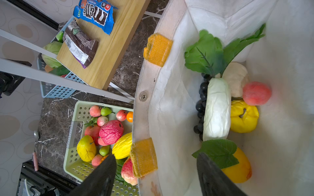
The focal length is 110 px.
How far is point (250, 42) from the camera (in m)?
0.182
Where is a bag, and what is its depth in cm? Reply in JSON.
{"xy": [169, 101], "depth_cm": 20.8}
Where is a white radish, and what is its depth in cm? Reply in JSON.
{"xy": [216, 108], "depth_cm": 18.7}
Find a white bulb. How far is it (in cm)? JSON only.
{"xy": [235, 81], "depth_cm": 22.1}
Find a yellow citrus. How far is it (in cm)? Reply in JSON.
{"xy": [243, 117], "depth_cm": 21.3}
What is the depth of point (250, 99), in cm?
19.2
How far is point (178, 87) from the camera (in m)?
0.219
